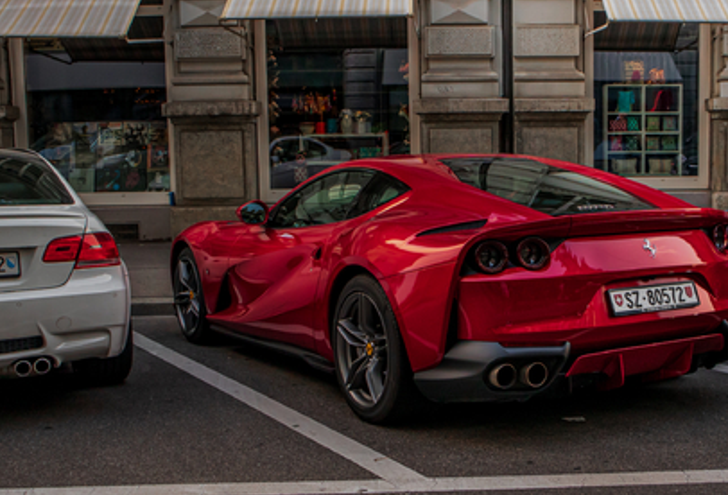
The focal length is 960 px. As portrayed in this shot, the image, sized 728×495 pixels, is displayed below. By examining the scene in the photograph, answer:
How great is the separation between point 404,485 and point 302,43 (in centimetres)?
979

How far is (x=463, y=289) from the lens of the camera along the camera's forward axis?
4014mm

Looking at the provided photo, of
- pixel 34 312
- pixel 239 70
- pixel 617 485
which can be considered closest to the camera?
pixel 617 485

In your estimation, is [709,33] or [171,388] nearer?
[171,388]

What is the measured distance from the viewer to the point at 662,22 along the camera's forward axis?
1192 centimetres

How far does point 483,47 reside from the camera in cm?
1206

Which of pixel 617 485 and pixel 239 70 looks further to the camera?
pixel 239 70

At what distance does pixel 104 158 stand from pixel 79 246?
8.88 meters

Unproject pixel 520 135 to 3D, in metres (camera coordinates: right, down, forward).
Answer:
(2.02, -1.44, 12.19)

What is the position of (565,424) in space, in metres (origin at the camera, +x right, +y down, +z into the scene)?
(0.96, 0.84, 4.53)

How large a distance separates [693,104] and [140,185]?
757cm

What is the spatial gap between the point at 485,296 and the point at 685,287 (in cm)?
100

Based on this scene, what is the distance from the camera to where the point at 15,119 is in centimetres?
1302

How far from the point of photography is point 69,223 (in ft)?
15.9

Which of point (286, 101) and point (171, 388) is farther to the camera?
point (286, 101)

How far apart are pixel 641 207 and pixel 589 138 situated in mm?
8367

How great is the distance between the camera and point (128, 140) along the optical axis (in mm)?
13301

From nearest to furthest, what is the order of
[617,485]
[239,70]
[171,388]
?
[617,485] → [171,388] → [239,70]

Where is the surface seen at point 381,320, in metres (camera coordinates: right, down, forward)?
(0.08, 0.33, 4.44)

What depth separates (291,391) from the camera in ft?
17.6

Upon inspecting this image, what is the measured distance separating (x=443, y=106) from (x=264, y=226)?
21.6ft

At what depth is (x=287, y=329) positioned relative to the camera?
5.41m

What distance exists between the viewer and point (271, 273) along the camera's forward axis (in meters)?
5.60
